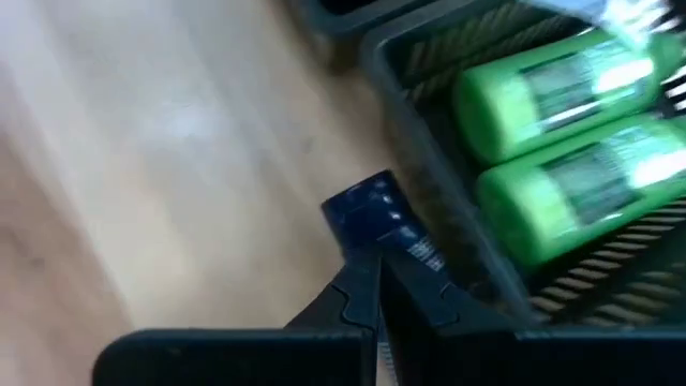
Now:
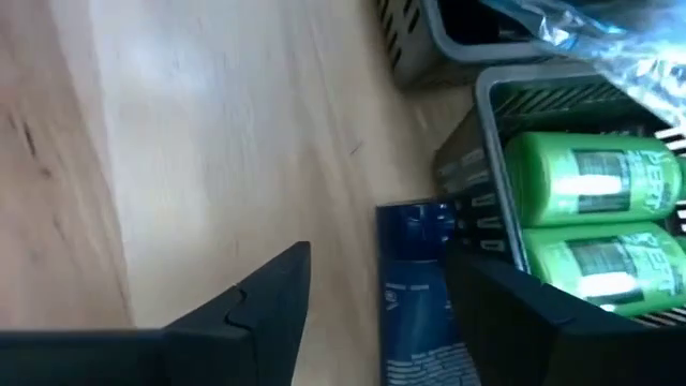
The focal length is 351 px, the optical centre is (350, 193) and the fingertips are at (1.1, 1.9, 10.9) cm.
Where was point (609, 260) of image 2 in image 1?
[593, 169]
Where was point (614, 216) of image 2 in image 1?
[588, 122]
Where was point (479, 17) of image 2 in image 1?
out of view
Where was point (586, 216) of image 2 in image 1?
[555, 132]
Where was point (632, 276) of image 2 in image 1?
[623, 177]
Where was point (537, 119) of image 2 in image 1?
[469, 55]
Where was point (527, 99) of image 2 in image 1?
[439, 42]
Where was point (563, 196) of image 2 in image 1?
[522, 122]
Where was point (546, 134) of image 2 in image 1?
[482, 67]
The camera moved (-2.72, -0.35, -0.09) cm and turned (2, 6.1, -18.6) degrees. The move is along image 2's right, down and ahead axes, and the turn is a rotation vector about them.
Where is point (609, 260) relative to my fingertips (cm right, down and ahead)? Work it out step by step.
Match in image 1: (593, 169)
Lens distortion: small
Corrected for the turn = (593, 169) rotated by (-2, -6.1, 18.6) degrees = (536, 250)
Shift in x = 536 - 609 = -73 px
Pixels from centre = 536 - 350 = 186 px
Depth = (focal length * move right - pixels from centre * move ahead) / shift = (351 * (-2.72) - 186 * (-0.09)) / (-73) = (-954.72 - (-16.74)) / (-73) = -937.98 / (-73) = 12.8 cm
Right of the camera = (x - centre x) * depth / focal length = (609 - 350) * 12.8 / 351 = 9.4 cm
Down from the camera = (y - centre y) * depth / focal length = (260 - 193) * 12.8 / 351 = 2.4 cm
Offset = (right, down, depth) - fingertips = (9.4, 2.4, 12.8) - (1.1, 1.9, 10.9) = (8.3, 0.5, 1.9) cm
Between the fingers? no
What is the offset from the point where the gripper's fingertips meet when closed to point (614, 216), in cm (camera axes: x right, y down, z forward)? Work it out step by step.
Match in image 1: (588, 122)
Lens distortion: small
Corrected for the turn = (588, 122) rotated by (-2, -6.1, 18.6) degrees = (544, 207)
Shift in x = 544 - 614 = -70 px
Pixels from centre = 544 - 350 = 194 px
Depth = (focal length * move right - pixels from centre * move ahead) / shift = (351 * (-2.72) - 194 * (-0.09)) / (-70) = (-954.72 - (-17.46)) / (-70) = -937.26 / (-70) = 13.4 cm
Right of the camera = (x - centre x) * depth / focal length = (614 - 350) * 13.4 / 351 = 10.1 cm
Down from the camera = (y - centre y) * depth / focal length = (216 - 193) * 13.4 / 351 = 0.9 cm
Offset = (right, down, depth) - fingertips = (10.1, 0.9, 13.4) - (1.1, 1.9, 10.9) = (9.0, -1.0, 2.5) cm
Between the fingers? no
